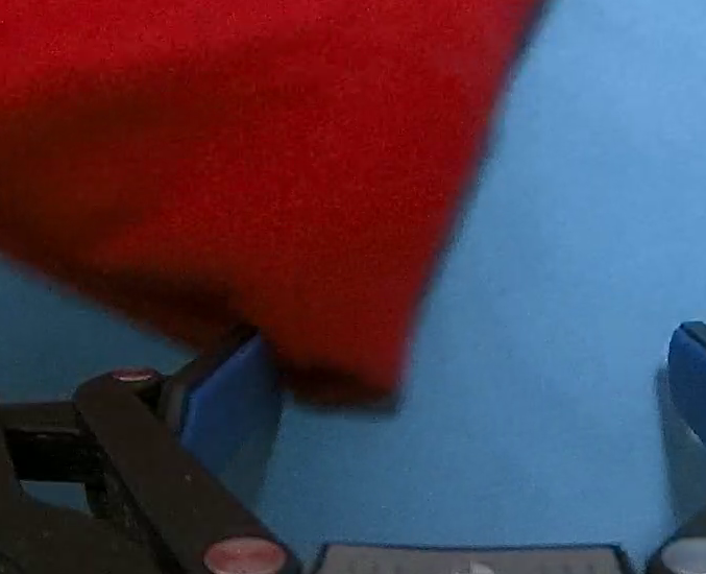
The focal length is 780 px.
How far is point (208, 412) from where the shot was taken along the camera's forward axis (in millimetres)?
102

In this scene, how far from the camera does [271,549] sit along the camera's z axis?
0.066m

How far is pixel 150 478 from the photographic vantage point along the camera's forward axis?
0.077 m

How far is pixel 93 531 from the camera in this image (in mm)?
66

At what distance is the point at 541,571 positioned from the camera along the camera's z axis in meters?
0.061

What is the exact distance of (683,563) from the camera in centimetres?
5.8

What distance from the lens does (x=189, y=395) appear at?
100 millimetres

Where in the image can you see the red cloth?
[212,30]
